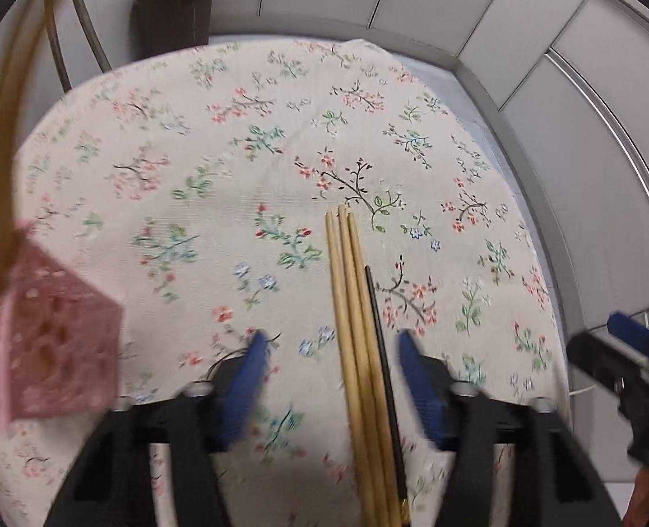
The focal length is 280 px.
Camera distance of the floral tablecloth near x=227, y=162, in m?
0.187

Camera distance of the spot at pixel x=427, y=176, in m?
0.216

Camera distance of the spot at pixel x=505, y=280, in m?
0.202

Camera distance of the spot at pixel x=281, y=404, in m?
0.142

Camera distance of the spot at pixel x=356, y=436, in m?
0.138

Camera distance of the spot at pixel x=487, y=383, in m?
0.166

